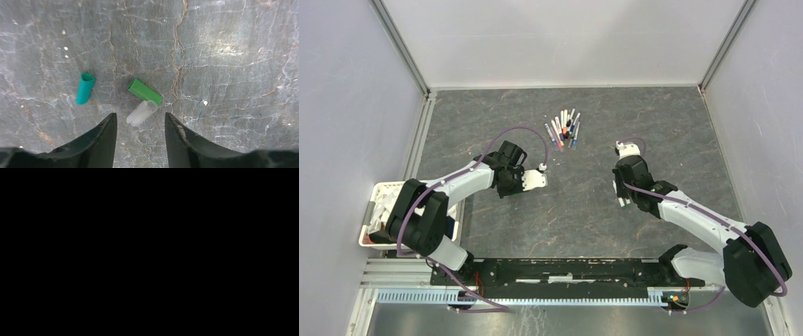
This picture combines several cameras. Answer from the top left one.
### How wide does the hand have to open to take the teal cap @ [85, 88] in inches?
0.5 inches

